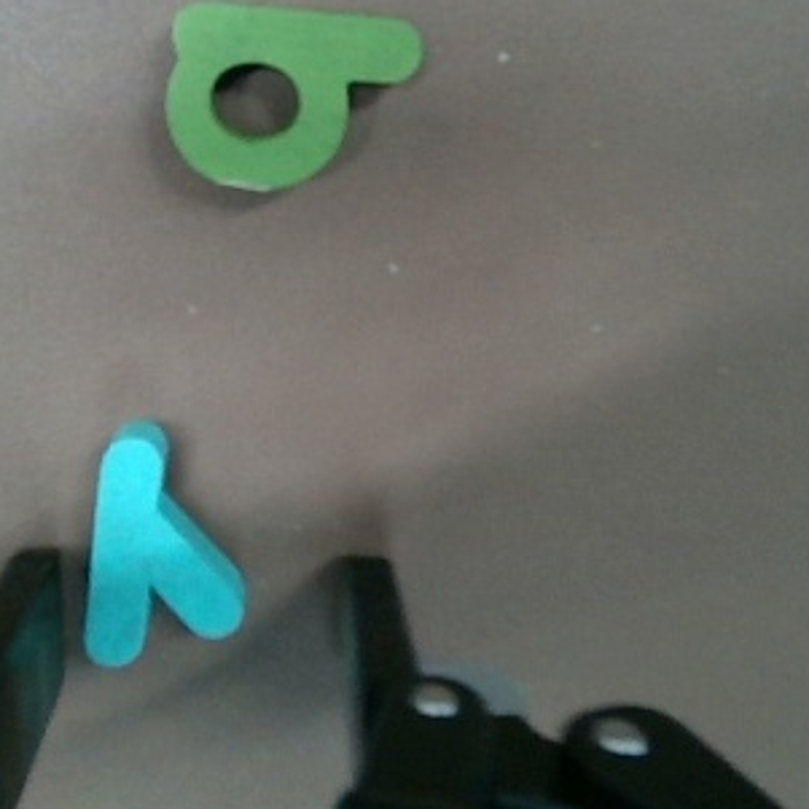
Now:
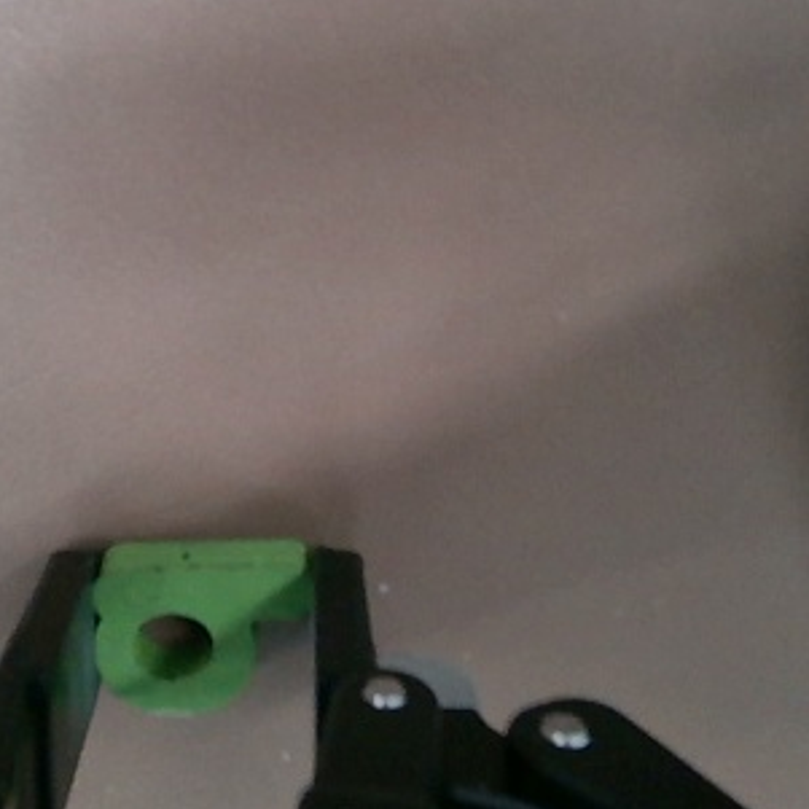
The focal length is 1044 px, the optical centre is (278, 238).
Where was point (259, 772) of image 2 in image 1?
[362, 285]
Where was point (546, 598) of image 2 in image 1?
[686, 69]
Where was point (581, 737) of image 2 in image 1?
on the gripper
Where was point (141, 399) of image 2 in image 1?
out of view
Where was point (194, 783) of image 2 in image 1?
[289, 298]
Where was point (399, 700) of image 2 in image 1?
on the gripper
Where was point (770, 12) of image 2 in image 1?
out of view
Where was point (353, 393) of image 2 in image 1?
out of view
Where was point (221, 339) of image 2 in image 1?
out of view
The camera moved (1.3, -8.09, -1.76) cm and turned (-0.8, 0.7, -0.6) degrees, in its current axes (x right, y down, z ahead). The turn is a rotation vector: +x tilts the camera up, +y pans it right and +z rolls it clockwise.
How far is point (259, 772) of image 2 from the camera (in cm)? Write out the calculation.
Same point in image 1: (362, 285)
Lens distortion: small
With the camera's turn undone = (362, 285) rotated by (0.8, -0.7, 0.6) degrees = (349, 271)
Parallax in y = 271 - 772 = -501 px
Pixels from centre = 271 - 238 = 33 px
Depth = (focal length × move down - pixels from centre × move ahead) / parallax = (1044 × (-8.09) - 33 × (-1.76)) / (-501) = (-8445.96 - (-58.08)) / (-501) = -8387.88 / (-501) = 16.7 cm
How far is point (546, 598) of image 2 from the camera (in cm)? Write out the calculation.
Same point in image 1: (686, 69)
Lens distortion: small
With the camera's turn undone = (686, 69) rotated by (0.8, -0.7, 0.6) degrees = (674, 59)
Parallax in y = 59 - 598 = -539 px
Pixels from centre = 59 - 238 = -179 px
Depth = (focal length × move down - pixels from centre × move ahead) / parallax = (1044 × (-8.09) - (-179) × (-1.76)) / (-539) = (-8445.96 - 315.04) / (-539) = -8761 / (-539) = 16.3 cm
